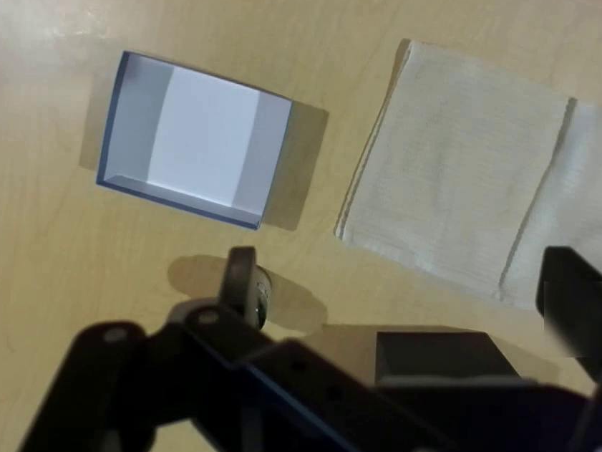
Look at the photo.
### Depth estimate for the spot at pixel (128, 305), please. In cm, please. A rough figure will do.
57 centimeters

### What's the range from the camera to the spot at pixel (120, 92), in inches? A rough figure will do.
20 inches

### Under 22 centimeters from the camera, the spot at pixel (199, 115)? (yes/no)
no

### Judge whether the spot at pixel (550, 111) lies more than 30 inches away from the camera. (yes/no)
no

